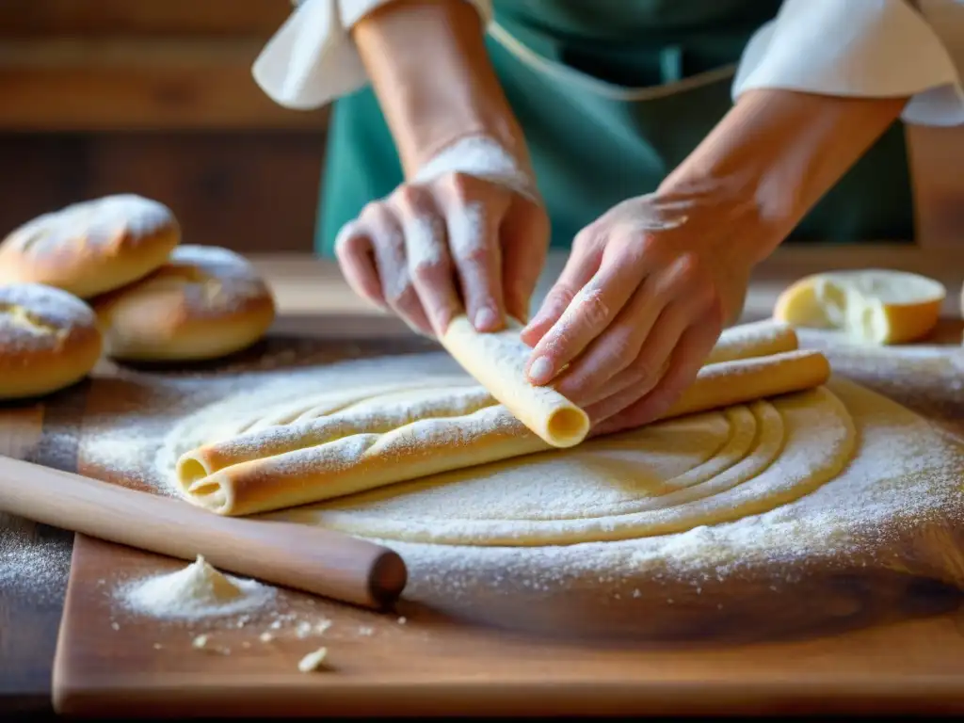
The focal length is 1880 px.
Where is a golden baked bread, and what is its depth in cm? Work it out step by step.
Location: (188, 310)
Endpoints: (102, 327), (269, 290)
Size in the image = sqrt((269 - 102)^2 + (327 - 290)^2) = 171 px
Actual size ≈ 12.3 cm
Depth = focal length * actual size / size in the image = 1880 * 12.3 / 171 = 135.2 cm
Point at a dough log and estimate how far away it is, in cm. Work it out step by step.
Location: (426, 438)
Endpoints: (181, 481), (827, 365)
Size in the image = sqrt((827 - 181)^2 + (481 - 365)^2) = 656 px
Actual size ≈ 38.9 cm
Depth = focal length * actual size / size in the image = 1880 * 38.9 / 656 = 111.5 cm
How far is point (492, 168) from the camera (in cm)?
133.6
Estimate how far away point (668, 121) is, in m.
1.522
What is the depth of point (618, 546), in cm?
104.7
